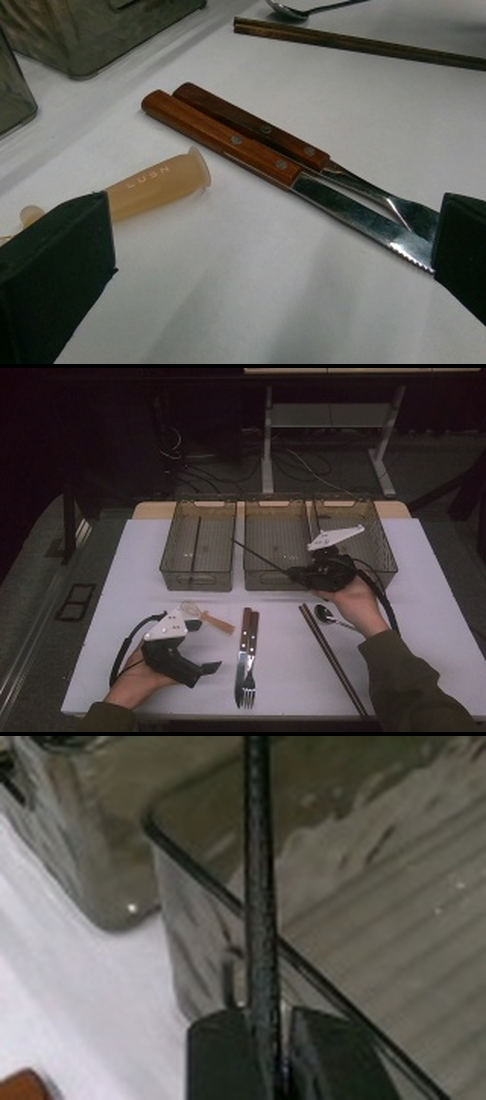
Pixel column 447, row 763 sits 27.1 centimetres from the camera.
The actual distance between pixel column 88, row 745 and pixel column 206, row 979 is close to 6.7 centimetres.
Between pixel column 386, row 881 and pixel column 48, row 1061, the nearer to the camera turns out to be pixel column 48, row 1061.
